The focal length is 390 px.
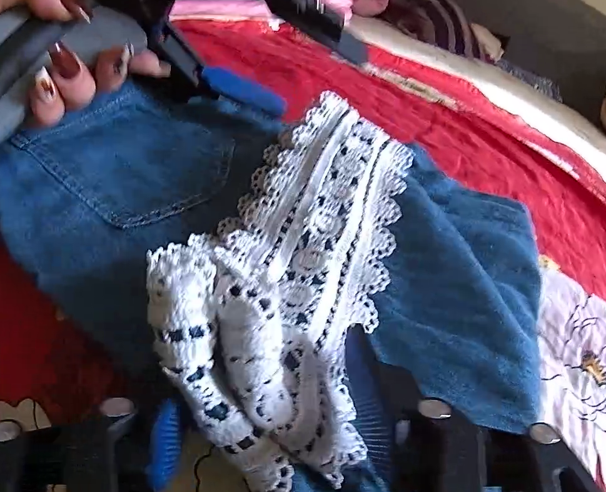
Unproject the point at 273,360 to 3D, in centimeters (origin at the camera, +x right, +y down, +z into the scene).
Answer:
(-0.7, 3.0, 9.9)

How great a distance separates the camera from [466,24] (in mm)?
1349

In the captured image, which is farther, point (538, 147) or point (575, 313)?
point (538, 147)

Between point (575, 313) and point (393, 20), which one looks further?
point (393, 20)

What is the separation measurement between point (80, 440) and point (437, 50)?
147.2 centimetres

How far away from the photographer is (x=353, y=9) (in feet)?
4.391

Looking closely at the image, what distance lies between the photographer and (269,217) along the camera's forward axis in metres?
0.150

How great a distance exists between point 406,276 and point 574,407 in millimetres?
127

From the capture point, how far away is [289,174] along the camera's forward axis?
0.169m

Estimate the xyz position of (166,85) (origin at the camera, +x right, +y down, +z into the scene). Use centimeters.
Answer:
(-8.7, -10.4, 22.2)

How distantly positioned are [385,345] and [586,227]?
346mm

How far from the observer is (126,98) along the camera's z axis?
212mm

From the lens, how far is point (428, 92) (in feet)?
1.666

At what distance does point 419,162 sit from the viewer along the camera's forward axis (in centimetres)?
23.2

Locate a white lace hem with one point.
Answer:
[303,269]

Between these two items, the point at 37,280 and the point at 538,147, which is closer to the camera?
the point at 37,280

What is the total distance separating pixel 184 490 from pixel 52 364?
7.5 centimetres

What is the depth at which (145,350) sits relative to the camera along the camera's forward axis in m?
0.127
